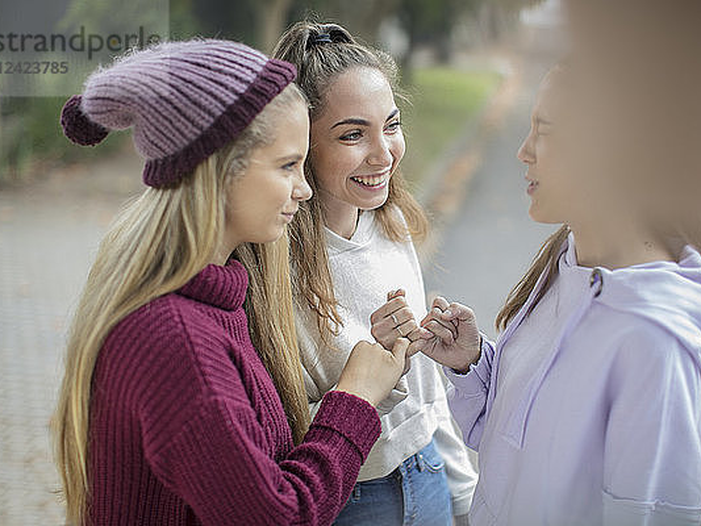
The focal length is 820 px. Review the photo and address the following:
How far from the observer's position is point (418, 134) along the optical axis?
10.9 metres

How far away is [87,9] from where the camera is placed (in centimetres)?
414

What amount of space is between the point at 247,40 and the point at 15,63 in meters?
9.06

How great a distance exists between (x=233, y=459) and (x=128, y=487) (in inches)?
8.5

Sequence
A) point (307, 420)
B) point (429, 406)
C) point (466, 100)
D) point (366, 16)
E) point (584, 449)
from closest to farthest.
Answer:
point (584, 449), point (307, 420), point (429, 406), point (366, 16), point (466, 100)

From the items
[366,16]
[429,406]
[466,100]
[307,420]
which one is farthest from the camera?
[466,100]

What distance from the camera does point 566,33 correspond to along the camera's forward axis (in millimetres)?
658

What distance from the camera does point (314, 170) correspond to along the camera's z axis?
1760mm

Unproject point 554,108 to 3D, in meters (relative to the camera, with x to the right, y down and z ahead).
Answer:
(0.29, -0.22, 1.15)

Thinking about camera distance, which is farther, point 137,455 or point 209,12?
point 209,12

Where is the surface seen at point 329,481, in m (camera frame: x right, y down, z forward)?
(-0.03, 0.36, 1.34)

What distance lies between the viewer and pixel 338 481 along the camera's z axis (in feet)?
4.41

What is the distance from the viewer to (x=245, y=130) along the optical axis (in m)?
1.32

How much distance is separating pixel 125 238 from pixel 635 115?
0.93m

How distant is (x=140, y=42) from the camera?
333 cm

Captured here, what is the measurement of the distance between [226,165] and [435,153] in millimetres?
8512

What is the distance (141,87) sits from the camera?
126cm

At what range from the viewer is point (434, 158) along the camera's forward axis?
30.6 feet

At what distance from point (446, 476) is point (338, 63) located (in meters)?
0.97

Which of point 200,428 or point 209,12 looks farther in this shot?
point 209,12

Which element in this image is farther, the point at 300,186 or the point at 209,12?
the point at 209,12

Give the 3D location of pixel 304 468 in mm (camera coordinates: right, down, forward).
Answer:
(-74, 332, 1322)

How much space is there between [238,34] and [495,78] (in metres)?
6.89
